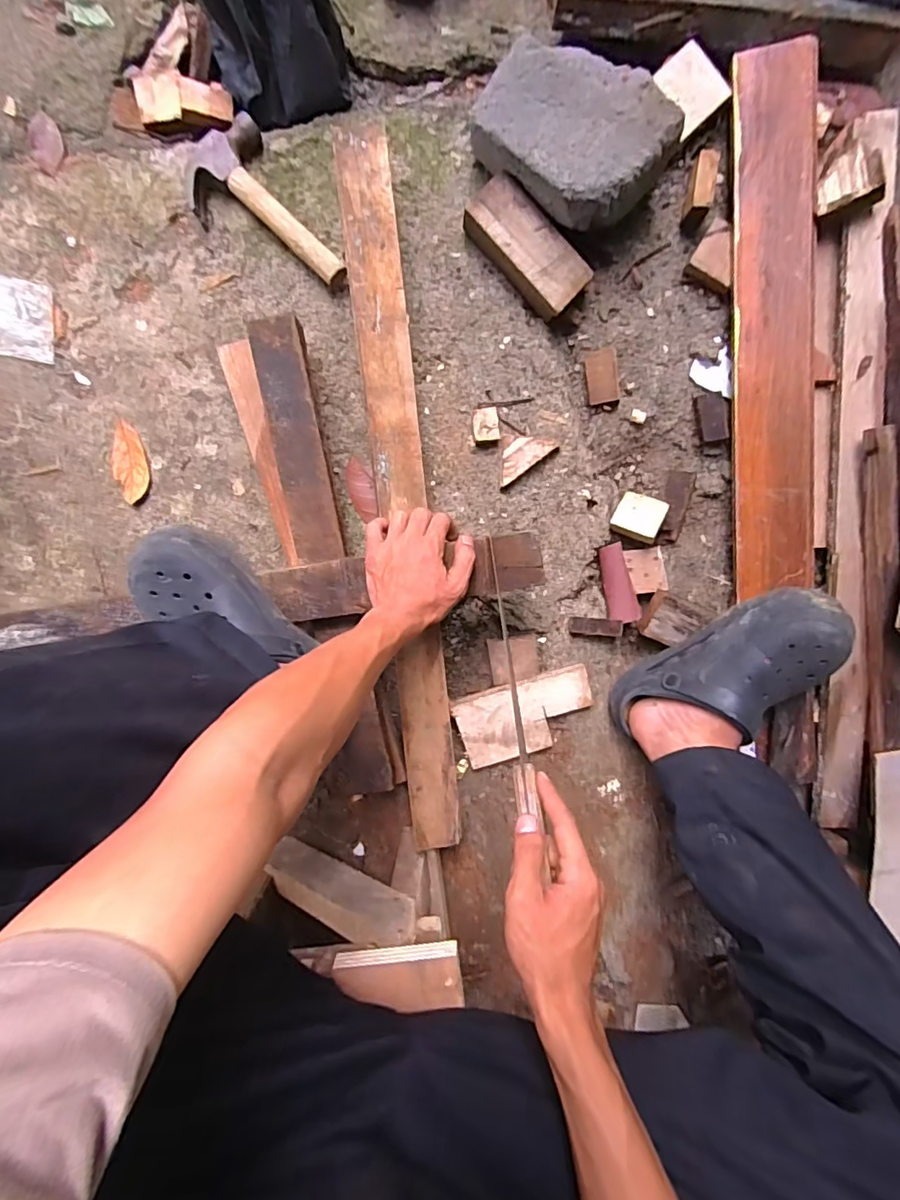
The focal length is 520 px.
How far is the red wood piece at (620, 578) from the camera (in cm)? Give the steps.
Edges: (603, 546), (628, 625)
Real span ≈ 10.5 cm
Apparent span = √((628 − 603)² + (625 − 546)²) = 83 px
Depth = focal length × real span ÷ apparent span = 520 × 10.5 ÷ 83 = 65.8 cm
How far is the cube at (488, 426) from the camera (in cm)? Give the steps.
Edges: (486, 407), (486, 445)
Real span ≈ 4.7 cm
Apparent span = 445 − 407 = 38 px
Depth = focal length × real span ÷ apparent span = 520 × 4.7 ÷ 38 = 64.3 cm
